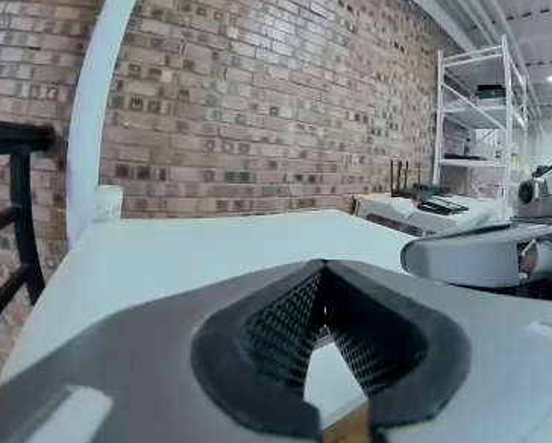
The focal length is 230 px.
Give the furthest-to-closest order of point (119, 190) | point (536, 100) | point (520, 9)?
1. point (536, 100)
2. point (520, 9)
3. point (119, 190)

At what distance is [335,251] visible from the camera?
1.751 feet

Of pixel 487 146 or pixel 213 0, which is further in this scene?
pixel 487 146

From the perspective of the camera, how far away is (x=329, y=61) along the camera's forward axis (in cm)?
96.6

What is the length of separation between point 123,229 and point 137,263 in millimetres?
177

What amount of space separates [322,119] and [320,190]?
371 mm

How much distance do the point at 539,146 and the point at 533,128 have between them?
521 mm

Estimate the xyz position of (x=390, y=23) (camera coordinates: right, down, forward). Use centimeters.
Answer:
(75.6, -133.6, 104.7)

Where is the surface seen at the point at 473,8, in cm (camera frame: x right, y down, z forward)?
(192.9, -201.1, 106.1)

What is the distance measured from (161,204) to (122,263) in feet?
1.718

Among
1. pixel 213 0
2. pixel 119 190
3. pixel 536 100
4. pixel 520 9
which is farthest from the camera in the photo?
pixel 536 100

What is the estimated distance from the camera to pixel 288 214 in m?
0.812

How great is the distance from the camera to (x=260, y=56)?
83.0 centimetres

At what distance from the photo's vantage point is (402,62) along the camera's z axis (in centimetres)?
118.9

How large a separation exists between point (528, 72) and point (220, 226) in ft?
18.795

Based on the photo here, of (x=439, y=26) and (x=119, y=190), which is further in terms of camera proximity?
(x=439, y=26)

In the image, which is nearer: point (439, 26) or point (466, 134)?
point (439, 26)

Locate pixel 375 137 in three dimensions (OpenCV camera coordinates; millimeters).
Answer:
(603, -498, 1241)

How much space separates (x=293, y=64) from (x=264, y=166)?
0.504 metres

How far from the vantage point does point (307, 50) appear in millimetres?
901

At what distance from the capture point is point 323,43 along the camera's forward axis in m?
0.920

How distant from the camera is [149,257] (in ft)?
1.426

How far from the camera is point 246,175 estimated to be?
0.978 meters
